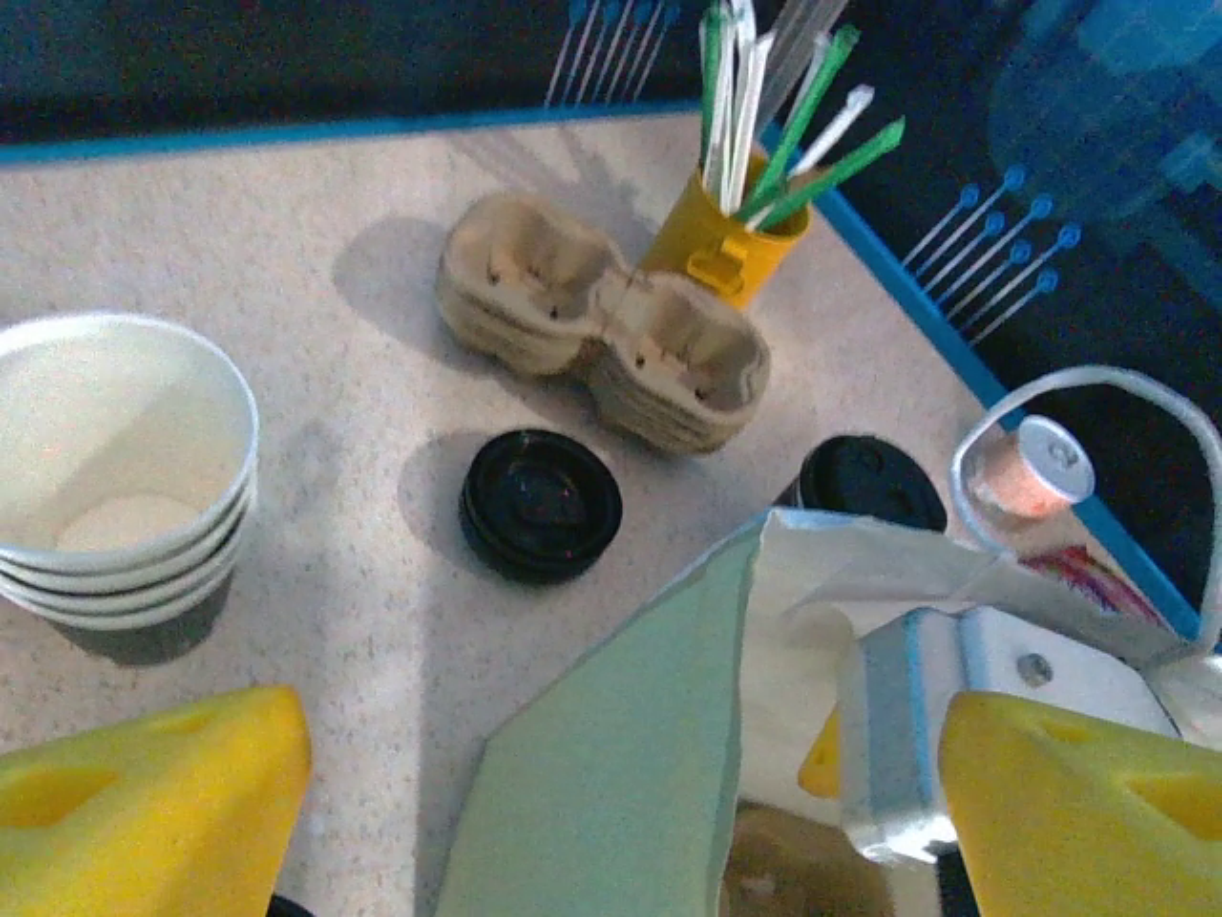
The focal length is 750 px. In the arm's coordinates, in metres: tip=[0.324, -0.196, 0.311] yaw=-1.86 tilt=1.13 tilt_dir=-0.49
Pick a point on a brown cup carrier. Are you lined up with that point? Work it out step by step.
Brown cup carrier: pixel (566, 323)
Where the gripper would land, going straight down: (351, 904)
Error right in the picture ≈ 0.052 m
Error up in the picture ≈ 0.291 m
Picture right, in the arm's axes = (cos(yaw), sin(yaw)) = (cos(-1.86), sin(-1.86)) = (-0.285, -0.958)
Picture up, in the arm's axes = (-sin(yaw), cos(yaw)) = (0.958, -0.285)
Move = error right · picture right + error up · picture up = 0.052 · (-0.285, -0.958) + 0.291 · (0.958, -0.285) = (0.264, -0.133) m
Target = tip + move = (0.324, -0.196) + (0.264, -0.133) = (0.588, -0.329) m
Distance to move = √(0.264² + (-0.133)²) = 0.296 m
Lined up (within 0.02 m)? 0.296 ≥ 0.02, so no
